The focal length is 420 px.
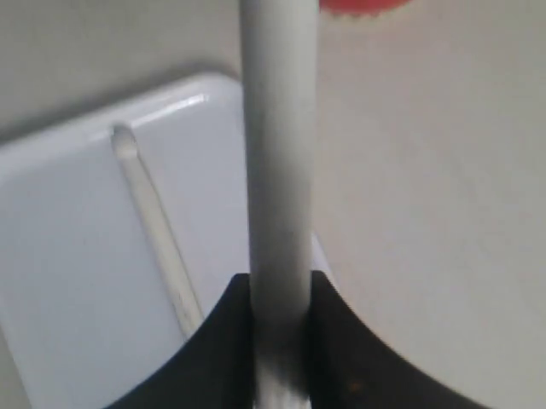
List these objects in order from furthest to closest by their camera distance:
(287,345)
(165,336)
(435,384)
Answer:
(165,336) > (287,345) > (435,384)

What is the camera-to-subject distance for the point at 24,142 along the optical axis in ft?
0.879

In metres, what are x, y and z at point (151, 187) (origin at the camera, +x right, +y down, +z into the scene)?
(-0.078, 0.000, 0.272)

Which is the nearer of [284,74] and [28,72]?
[284,74]

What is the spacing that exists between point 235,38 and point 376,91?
0.338ft

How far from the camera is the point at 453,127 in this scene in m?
0.285

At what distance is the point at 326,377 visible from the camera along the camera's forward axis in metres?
0.077

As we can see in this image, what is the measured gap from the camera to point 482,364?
267mm

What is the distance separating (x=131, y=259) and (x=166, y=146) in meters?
0.075

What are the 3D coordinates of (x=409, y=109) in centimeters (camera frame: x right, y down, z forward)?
(9.3, -5.3, 28.5)

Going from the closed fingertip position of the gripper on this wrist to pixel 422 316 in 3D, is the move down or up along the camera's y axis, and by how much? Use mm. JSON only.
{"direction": "down", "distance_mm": 48}

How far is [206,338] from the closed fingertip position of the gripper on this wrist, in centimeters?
4.0

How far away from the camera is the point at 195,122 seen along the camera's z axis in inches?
10.94

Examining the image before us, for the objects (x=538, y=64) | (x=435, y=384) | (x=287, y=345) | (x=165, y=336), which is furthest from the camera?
(x=538, y=64)

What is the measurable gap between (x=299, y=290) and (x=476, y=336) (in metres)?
0.231

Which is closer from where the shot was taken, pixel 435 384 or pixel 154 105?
pixel 435 384

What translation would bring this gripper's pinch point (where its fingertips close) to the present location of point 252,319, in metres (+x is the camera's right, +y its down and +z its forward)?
(-0.006, -0.004, -0.024)

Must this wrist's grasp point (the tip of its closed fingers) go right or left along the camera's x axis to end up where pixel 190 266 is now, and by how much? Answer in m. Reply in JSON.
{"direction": "left", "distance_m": 0.053}

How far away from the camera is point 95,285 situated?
0.264 m

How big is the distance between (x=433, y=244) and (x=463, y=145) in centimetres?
7.0

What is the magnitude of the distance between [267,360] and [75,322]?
21.1 cm

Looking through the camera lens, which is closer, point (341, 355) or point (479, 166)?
point (341, 355)

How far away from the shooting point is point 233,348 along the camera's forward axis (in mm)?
80

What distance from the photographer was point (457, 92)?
28.9 centimetres

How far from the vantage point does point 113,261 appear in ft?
0.871

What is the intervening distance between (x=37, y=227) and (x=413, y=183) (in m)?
0.242

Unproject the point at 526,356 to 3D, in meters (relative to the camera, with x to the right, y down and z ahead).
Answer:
(0.161, 0.107, 0.269)
